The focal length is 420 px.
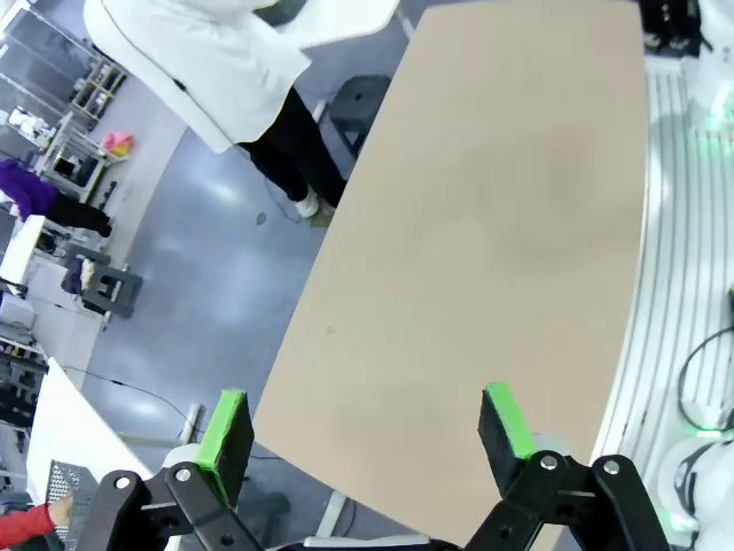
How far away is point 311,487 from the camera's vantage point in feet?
5.392

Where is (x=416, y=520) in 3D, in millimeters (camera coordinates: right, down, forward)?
(81, 372, 578)

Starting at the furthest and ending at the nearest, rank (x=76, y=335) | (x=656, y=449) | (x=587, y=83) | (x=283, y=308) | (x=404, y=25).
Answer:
1. (x=76, y=335)
2. (x=283, y=308)
3. (x=404, y=25)
4. (x=587, y=83)
5. (x=656, y=449)

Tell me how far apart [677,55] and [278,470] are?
2811 millimetres

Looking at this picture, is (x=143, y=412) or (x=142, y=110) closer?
(x=143, y=412)

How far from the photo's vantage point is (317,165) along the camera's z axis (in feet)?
5.120

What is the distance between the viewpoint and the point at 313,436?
0.717 metres

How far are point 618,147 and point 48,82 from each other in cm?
814.1

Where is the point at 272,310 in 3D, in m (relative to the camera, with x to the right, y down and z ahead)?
(-0.476, 0.139, 2.092)

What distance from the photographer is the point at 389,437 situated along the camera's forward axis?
650mm

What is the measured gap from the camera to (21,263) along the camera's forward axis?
7.586 feet

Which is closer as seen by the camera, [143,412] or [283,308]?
[283,308]

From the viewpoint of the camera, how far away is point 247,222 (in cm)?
244.7

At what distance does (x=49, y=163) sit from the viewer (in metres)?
3.726

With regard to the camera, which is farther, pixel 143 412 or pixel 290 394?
pixel 143 412

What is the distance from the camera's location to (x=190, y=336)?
2343 mm

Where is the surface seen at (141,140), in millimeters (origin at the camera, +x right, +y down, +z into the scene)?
(-2483, -1581, 3975)

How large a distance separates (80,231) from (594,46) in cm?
473.3

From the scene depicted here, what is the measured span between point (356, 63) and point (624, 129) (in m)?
2.298

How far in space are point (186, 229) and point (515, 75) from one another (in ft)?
8.396

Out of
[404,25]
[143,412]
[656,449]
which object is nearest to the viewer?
[656,449]

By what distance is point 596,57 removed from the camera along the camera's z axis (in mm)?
697

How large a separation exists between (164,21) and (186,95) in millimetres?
248
